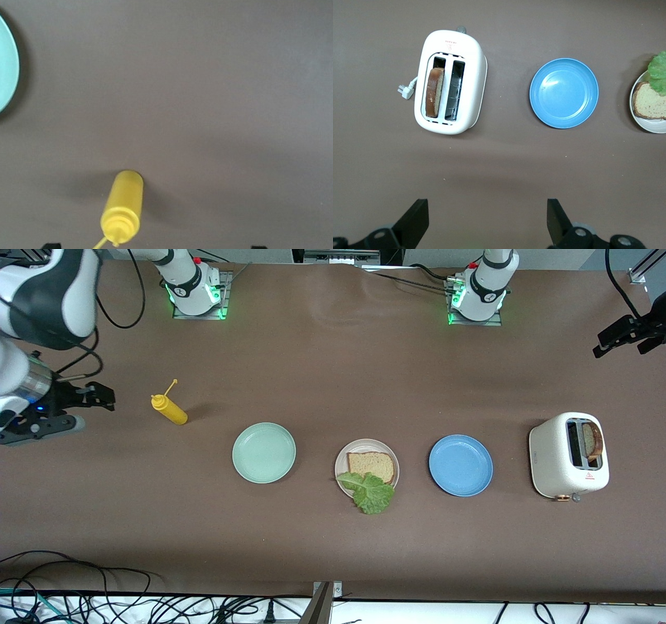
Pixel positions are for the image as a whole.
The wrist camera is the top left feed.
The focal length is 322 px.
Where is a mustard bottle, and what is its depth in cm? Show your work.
Location: (122, 206)
Endpoints: (101, 216), (137, 233)
Size in pixels = sqrt((137 - 101)^2 + (233 - 216)^2) = 40 px
Physical size: about 5.0 cm
Depth = focal length * physical size / size in pixels = 322 * 5.0 / 40 = 40.2 cm
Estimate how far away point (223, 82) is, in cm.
49.8
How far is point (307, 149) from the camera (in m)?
0.532
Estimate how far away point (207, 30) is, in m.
0.477
